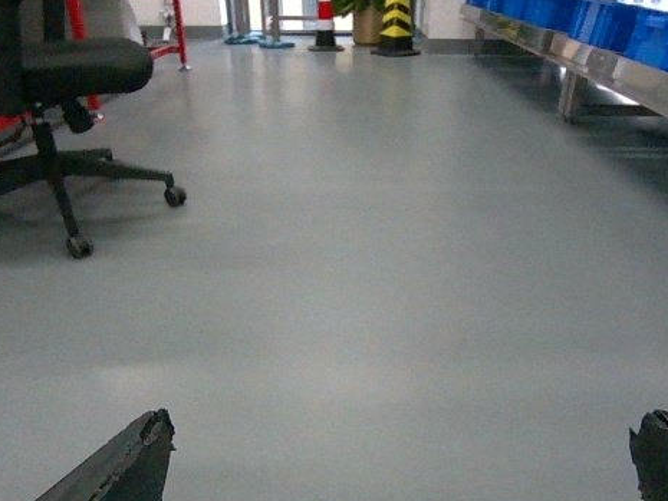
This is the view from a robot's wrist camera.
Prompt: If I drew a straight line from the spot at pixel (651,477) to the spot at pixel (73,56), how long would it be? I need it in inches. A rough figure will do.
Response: Approximately 64 in.

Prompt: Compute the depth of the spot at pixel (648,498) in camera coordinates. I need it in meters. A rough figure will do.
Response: Approximately 0.09 m.

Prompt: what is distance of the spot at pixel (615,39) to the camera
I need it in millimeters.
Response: Approximately 1965 mm.

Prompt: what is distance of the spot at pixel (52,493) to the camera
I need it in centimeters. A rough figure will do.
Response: Approximately 8 cm.

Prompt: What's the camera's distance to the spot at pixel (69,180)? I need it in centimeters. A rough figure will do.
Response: Approximately 195 cm.

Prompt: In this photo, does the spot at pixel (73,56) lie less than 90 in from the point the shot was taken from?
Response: Yes.

